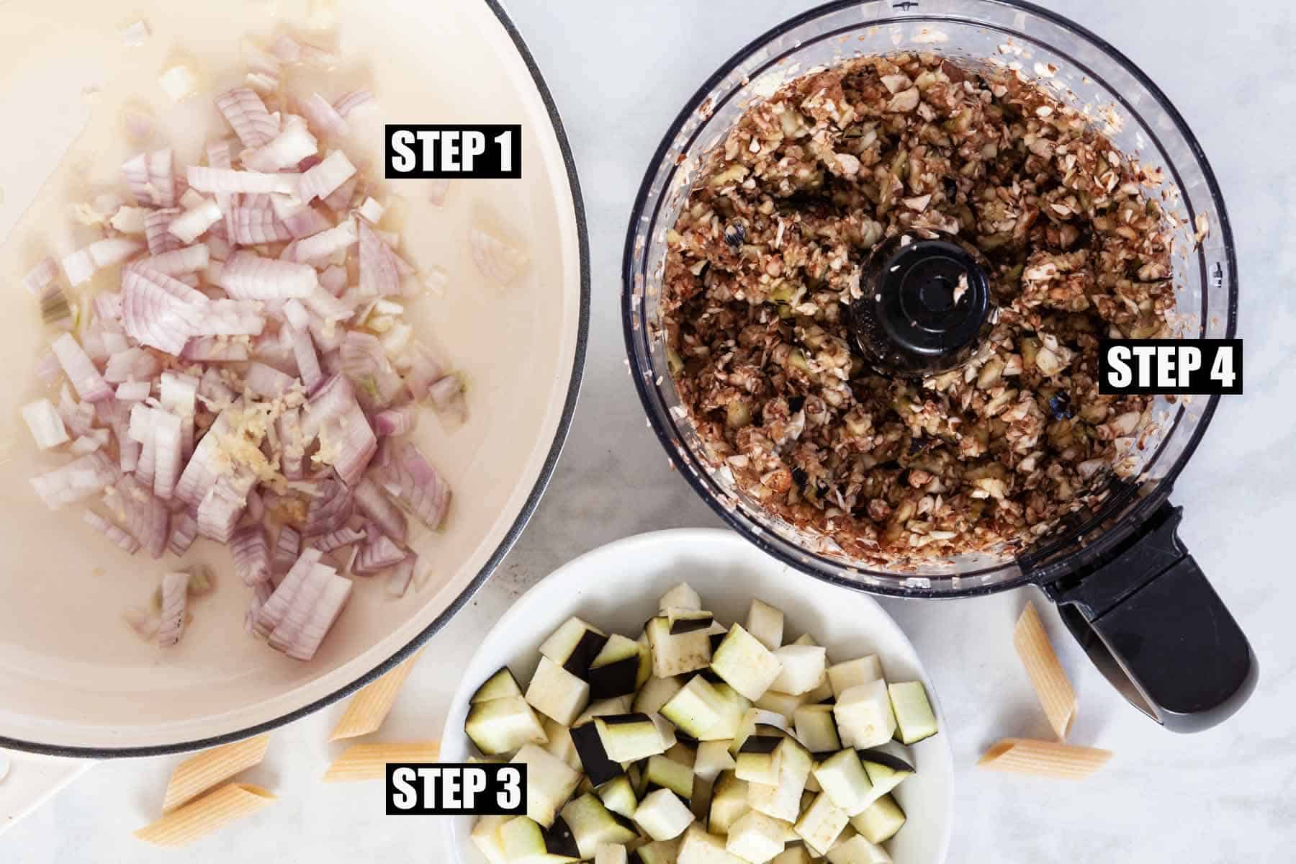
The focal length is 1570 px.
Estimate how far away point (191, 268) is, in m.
0.499
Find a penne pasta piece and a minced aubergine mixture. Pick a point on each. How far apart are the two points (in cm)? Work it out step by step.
Penne pasta piece: pixel (207, 815), depth ~ 53.0 cm
Minced aubergine mixture: pixel (809, 276), depth ~ 46.8 cm
Gap across the image ~ 26.4 cm
Depth gap = 53.0 - 46.8 = 6.2 cm
Distance = sqrt(gap across the image**2 + depth gap**2) = sqrt(26.4**2 + 6.2**2) = 27.1 cm
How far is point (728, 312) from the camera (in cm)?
47.5
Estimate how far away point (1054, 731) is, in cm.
53.9
